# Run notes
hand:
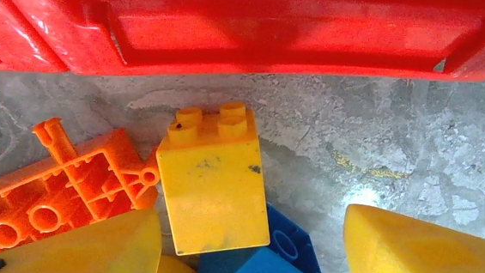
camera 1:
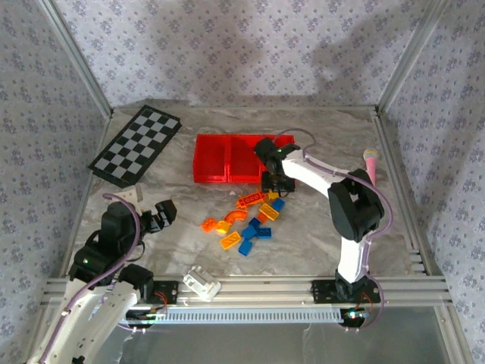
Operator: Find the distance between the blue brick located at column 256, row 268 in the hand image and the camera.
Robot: approx. 11.4 cm
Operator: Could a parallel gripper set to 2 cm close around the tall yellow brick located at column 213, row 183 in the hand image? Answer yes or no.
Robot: no
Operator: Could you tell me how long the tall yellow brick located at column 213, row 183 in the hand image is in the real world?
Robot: approx. 4.9 cm
